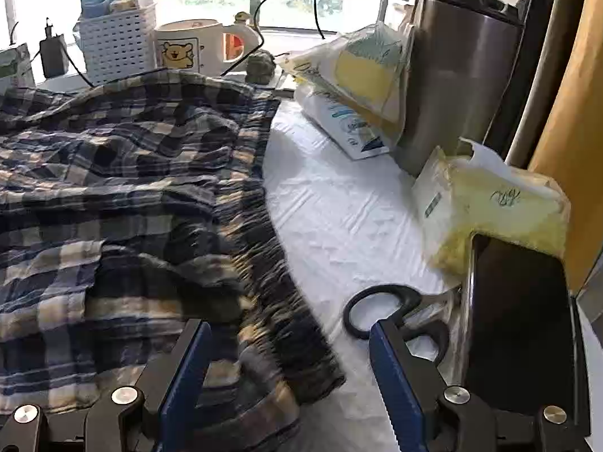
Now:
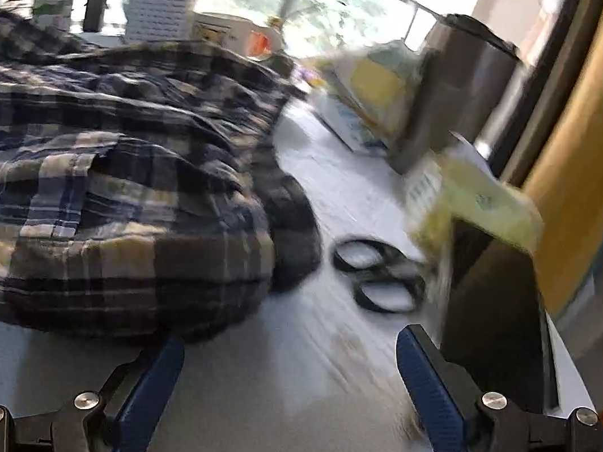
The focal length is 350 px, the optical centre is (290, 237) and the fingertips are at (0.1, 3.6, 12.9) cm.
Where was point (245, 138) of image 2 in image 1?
[231, 194]
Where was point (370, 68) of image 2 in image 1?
[354, 62]
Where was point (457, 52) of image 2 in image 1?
[447, 30]
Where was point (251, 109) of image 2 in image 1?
[232, 144]
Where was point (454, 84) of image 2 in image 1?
[450, 68]
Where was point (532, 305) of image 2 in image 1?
[565, 316]
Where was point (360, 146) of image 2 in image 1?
[361, 153]
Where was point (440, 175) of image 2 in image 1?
[453, 188]
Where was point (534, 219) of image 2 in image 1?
[563, 207]
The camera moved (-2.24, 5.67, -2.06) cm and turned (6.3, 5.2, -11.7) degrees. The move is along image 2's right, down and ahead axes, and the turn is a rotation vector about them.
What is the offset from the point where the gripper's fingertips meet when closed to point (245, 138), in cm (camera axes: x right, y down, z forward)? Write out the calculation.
Same point in image 1: (231, 194)
Lens distortion: small
Corrected for the turn = (231, 194) rotated by (-6.3, -5.2, 11.7) degrees = (205, 218)
Parallax in y = 218 - 138 = 80 px
Pixels from centre = 218 - 237 = -19 px
Depth = (focal length * move down - pixels from centre * move ahead) / parallax = (350 * 5.67 - (-19) * (-2.06)) / 80 = (1984.5 - 39.14) / 80 = 1945.36 / 80 = 24.3 cm
Right of the camera ~ -3.3 cm
Down from the camera ~ -7.1 cm
From the fingertips = (right, down, depth) - fingertips = (-3.3, -7.1, 24.3) - (0.1, 3.6, 12.9) = (-3.4, -10.7, 11.4) cm
Between the fingers? no
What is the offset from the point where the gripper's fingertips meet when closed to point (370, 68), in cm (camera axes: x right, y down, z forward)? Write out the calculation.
Same point in image 1: (354, 62)
Lens distortion: too large to triangulate
Depth by eye ~ 29.8 cm
Right of the camera ~ 7.6 cm
Down from the camera ~ -16.0 cm
From the fingertips = (right, down, depth) - fingertips = (7.6, -16.0, 29.8) - (0.1, 3.6, 12.9) = (7.5, -19.6, 16.9) cm
Between the fingers? no
